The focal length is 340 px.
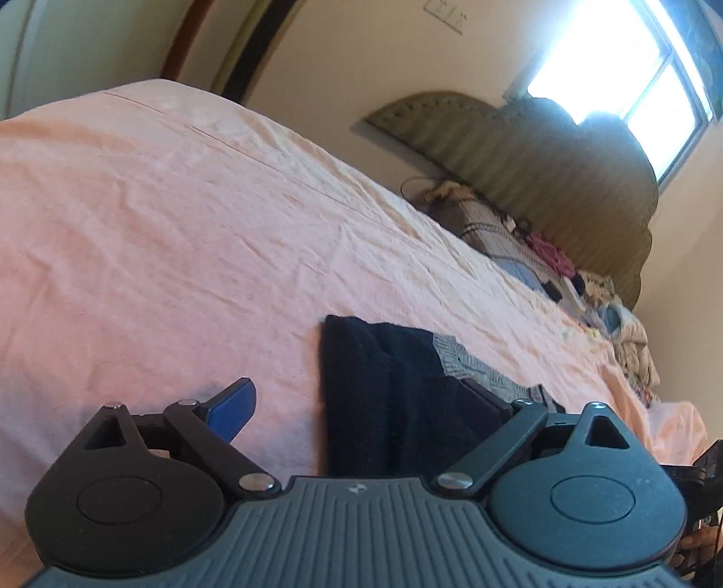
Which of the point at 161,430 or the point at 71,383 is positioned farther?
the point at 71,383

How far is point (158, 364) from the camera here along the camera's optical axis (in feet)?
0.470

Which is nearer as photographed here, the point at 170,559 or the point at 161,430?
the point at 170,559

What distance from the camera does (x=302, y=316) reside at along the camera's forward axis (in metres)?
0.226

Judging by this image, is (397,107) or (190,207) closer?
(190,207)

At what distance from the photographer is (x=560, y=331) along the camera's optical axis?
574 millimetres

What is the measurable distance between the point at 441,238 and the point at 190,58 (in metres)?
1.111

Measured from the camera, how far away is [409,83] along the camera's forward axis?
976mm

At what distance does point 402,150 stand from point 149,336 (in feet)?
3.831

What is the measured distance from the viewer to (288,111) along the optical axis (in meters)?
1.017

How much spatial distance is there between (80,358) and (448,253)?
0.463 meters

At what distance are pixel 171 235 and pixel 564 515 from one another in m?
0.241

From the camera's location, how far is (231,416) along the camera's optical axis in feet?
0.367

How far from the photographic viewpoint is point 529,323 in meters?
0.491

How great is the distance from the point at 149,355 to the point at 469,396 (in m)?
0.148

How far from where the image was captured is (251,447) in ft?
0.476

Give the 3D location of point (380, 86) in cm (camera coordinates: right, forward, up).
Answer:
(8.5, 98.3, 72.9)

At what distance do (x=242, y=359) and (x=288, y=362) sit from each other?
29 millimetres

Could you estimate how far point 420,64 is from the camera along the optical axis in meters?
0.932

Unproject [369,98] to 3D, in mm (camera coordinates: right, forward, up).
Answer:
(46, 1011, 693)

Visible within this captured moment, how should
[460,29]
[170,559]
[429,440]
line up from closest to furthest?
1. [170,559]
2. [429,440]
3. [460,29]

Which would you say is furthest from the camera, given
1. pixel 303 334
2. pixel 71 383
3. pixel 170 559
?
pixel 303 334

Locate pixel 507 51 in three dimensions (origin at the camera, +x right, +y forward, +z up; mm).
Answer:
(550, 886, 908)
